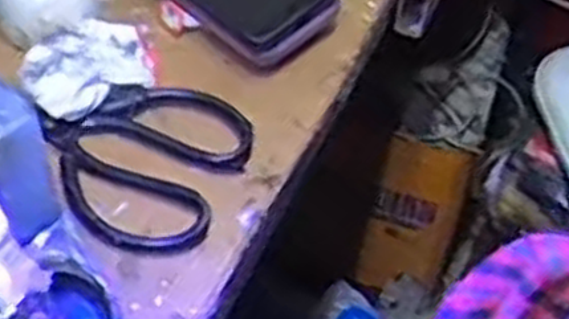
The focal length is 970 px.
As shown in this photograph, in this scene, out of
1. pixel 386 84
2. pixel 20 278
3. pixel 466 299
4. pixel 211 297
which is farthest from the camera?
pixel 386 84

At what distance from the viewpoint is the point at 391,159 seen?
1.122m

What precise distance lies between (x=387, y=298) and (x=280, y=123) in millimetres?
728

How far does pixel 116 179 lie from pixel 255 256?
0.091 meters

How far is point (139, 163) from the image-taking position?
561 millimetres

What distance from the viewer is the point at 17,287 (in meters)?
0.418

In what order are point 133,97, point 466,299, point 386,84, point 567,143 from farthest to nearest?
1. point 386,84
2. point 567,143
3. point 133,97
4. point 466,299

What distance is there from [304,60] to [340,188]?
0.543m

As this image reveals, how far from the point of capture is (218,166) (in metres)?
0.568

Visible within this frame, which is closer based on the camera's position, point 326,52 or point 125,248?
point 125,248

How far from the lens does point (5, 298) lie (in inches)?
16.39

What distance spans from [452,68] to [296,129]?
55.6 centimetres

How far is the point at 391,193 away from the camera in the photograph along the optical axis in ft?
3.767

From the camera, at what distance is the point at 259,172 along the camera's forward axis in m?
0.569

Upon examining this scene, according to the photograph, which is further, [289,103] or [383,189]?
[383,189]

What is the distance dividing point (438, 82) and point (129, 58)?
0.580m

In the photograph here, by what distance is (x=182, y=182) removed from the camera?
0.556 meters

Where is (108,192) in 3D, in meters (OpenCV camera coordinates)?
(-0.101, 0.019, 0.552)

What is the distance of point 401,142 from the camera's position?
109.6 centimetres

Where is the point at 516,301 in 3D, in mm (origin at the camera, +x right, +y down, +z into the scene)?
(62, 38, 265)

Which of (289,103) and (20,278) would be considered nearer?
(20,278)

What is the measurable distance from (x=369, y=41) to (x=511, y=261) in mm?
394

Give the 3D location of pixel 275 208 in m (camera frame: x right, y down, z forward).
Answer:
(-0.005, 0.028, 0.565)
